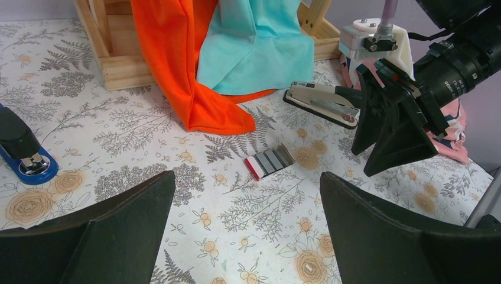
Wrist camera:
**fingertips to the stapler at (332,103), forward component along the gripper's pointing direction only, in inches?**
~11.6 in.

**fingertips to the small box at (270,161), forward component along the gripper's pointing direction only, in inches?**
~5.9 in.

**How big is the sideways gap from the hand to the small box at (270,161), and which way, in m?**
Right 0.030 m.

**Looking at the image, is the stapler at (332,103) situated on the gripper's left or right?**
Right.

